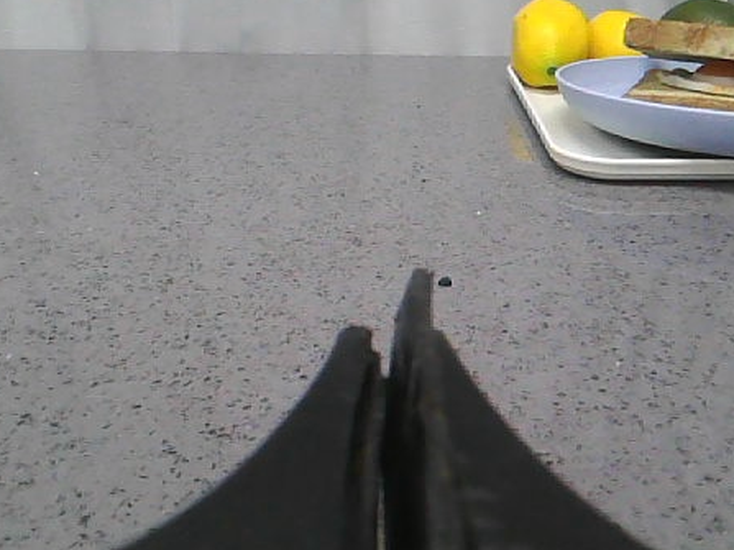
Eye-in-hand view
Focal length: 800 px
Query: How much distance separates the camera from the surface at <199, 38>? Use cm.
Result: 76.8
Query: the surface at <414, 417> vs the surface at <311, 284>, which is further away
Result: surface at <311, 284>
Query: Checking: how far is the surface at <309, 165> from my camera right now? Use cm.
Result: 48.5
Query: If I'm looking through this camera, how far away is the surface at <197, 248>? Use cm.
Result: 38.1
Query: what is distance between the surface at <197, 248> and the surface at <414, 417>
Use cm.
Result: 29.5
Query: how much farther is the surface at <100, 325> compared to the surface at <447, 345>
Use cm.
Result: 20.5
